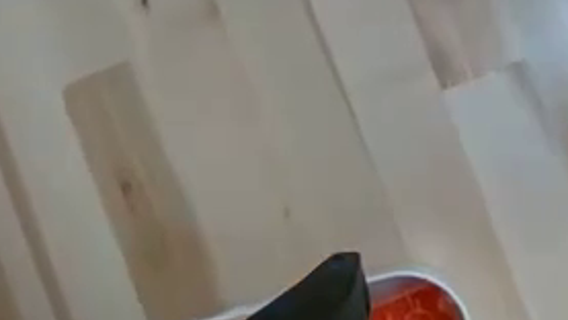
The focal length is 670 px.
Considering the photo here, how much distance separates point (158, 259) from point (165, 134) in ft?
0.21

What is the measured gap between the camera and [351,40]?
331 mm

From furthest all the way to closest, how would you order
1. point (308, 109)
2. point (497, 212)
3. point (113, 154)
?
point (113, 154) > point (308, 109) > point (497, 212)

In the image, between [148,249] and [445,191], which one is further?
[148,249]

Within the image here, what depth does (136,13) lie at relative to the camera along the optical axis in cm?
36.0

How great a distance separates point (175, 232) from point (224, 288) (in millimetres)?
37

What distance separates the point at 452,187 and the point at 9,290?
0.23 meters

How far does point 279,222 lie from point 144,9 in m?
0.13

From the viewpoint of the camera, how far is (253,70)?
1.128ft

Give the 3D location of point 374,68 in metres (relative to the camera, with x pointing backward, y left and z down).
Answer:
(-0.328, -0.045, -0.045)

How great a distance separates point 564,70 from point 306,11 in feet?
0.43

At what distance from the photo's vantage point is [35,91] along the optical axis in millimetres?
373

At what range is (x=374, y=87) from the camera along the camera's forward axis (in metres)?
0.33

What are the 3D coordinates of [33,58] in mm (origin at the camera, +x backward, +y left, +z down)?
(-373, 122, -51)

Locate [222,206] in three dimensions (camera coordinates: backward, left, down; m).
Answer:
(-0.347, 0.029, 0.023)

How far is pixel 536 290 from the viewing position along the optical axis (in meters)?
0.30

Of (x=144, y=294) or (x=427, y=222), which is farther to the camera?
(x=144, y=294)

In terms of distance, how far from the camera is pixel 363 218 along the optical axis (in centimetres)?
32.8

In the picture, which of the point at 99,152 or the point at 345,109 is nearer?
the point at 345,109

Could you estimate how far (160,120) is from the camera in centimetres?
35.6

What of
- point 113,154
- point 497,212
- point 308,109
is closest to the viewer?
point 497,212

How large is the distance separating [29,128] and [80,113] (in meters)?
0.03

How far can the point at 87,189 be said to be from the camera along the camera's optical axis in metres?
0.36
